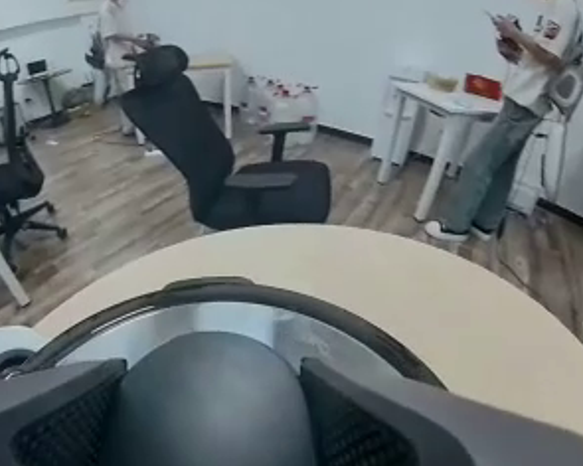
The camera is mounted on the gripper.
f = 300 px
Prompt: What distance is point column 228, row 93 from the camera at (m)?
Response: ~2.62 m

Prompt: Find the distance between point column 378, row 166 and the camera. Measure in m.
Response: ~2.56 m

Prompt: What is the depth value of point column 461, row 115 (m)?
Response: ~1.55 m

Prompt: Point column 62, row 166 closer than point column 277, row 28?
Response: yes

